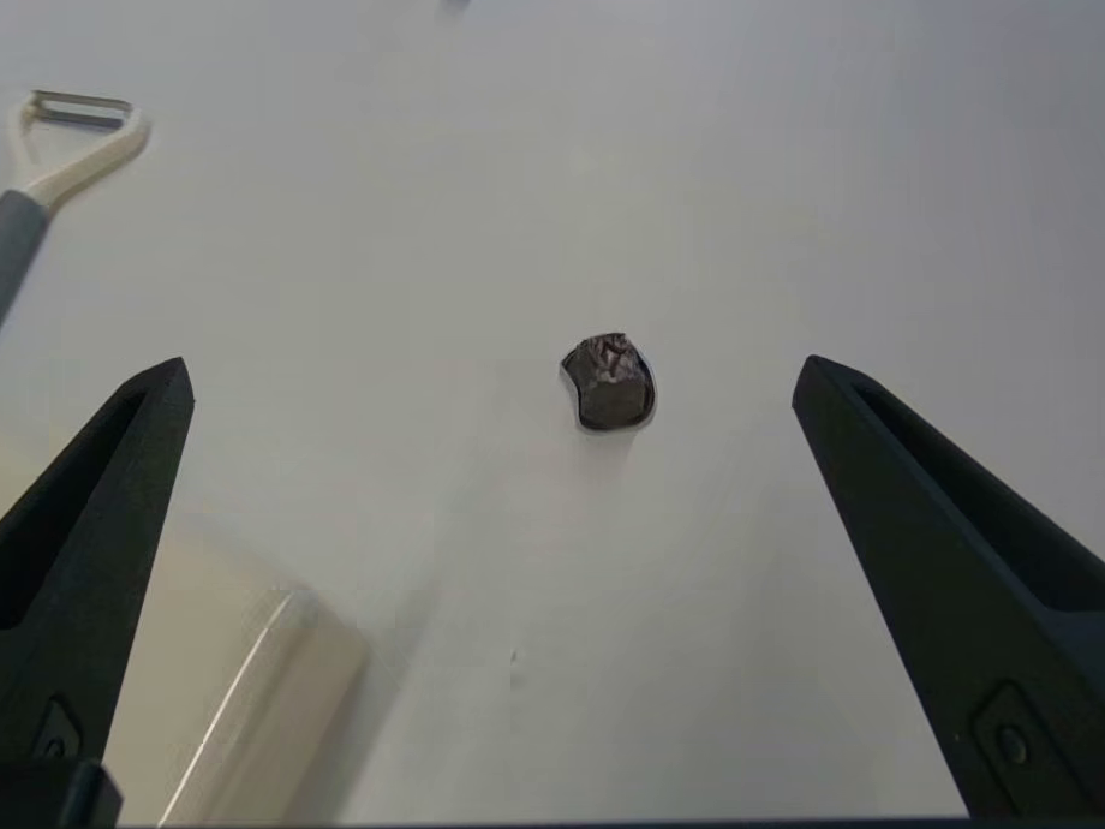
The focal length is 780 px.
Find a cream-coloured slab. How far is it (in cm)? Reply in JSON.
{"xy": [202, 665], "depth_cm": 16.4}
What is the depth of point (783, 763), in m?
0.23
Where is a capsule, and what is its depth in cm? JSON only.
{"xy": [610, 382], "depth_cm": 25.0}
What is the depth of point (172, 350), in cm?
30.2
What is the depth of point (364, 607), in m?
0.26
